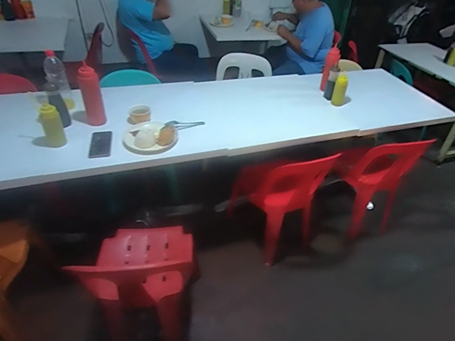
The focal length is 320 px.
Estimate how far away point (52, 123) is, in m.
1.22
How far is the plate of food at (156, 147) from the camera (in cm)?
140.0
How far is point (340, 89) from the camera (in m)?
1.82
